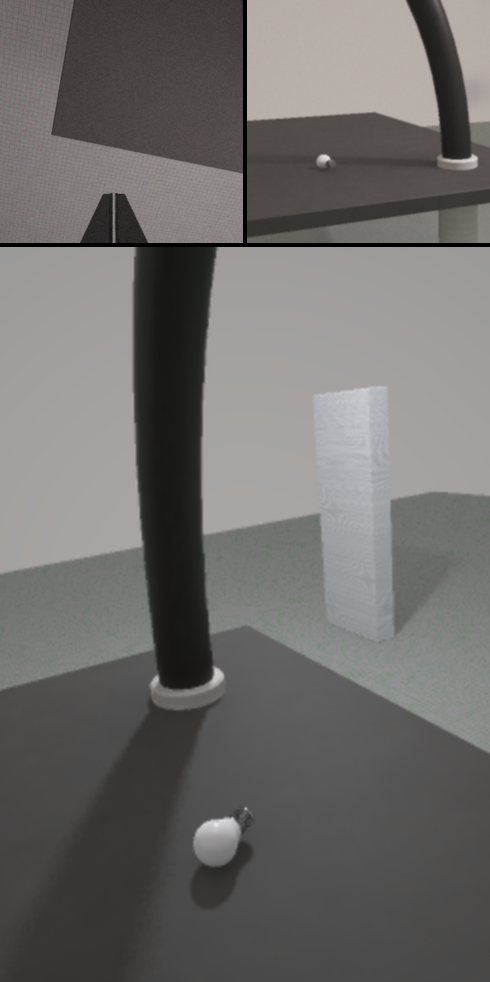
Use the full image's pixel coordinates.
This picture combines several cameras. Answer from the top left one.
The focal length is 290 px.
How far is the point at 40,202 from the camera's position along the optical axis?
1309 millimetres

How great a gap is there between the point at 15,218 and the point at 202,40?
4.053ft

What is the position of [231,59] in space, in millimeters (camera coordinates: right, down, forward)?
(164, -93, 443)

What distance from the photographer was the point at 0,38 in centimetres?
101.0

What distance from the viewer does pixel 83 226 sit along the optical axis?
4.516 ft

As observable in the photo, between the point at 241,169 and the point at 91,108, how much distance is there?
11.31 inches

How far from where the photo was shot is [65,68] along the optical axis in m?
0.439

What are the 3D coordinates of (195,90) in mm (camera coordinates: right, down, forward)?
(115, -48, 462)

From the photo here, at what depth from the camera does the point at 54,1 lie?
38.11 inches

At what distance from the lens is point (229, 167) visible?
1.719ft

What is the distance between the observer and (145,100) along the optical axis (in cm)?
46.6

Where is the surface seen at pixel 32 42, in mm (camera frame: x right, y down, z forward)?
(-313, -277, 1019)

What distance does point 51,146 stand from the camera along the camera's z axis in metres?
1.194

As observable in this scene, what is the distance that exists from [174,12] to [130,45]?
0.246 ft

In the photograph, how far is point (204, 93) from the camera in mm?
464
